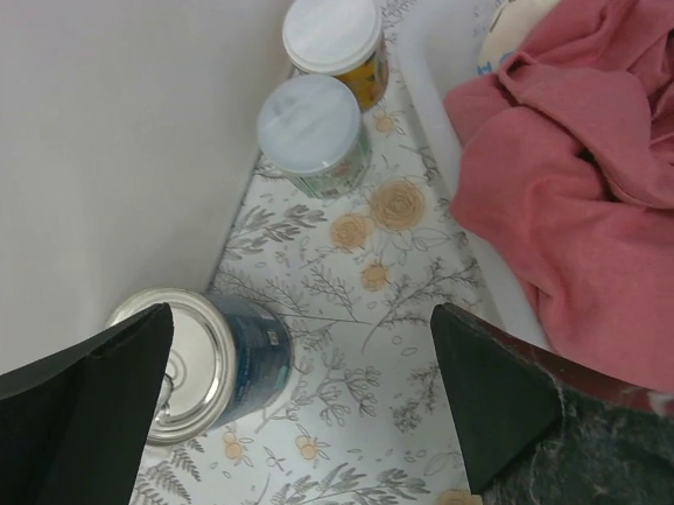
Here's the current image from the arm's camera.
What's the approach-axis offset to the white-lidded can at <313, 135> from the fingertips, in cm? Leave out the unit.
16.5
Check whether the end effector's approach axis comes within 2 cm of the white-lidded can at <313, 135>. (yes/no)
no
